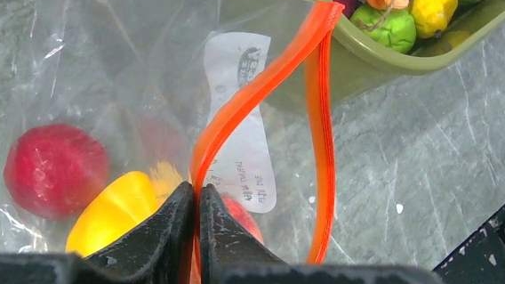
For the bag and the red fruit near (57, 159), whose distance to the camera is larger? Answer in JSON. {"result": "bag"}
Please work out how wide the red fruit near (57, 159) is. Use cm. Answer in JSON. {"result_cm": 7.3}
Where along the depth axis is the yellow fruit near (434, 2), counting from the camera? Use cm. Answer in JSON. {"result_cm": 37.0}
